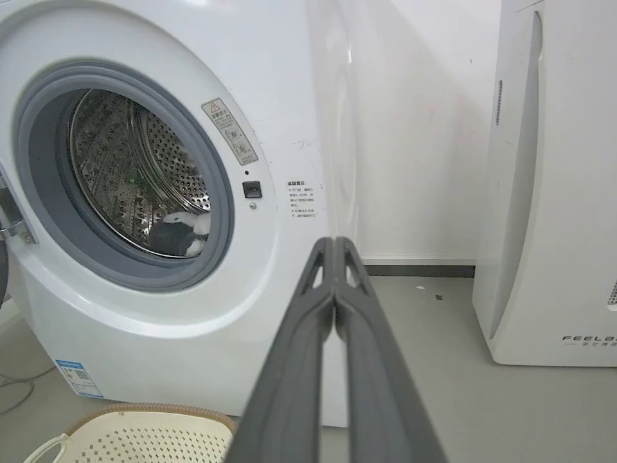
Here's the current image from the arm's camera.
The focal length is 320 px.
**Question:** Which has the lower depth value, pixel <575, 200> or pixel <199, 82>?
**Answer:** pixel <199, 82>

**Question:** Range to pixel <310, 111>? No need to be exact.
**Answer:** 33 cm

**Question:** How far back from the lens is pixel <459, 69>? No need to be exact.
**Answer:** 72 cm

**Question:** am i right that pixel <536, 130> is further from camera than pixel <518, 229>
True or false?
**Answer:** false

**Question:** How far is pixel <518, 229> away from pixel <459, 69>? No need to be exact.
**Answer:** 42 cm

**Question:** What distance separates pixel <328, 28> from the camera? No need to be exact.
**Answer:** 40 cm

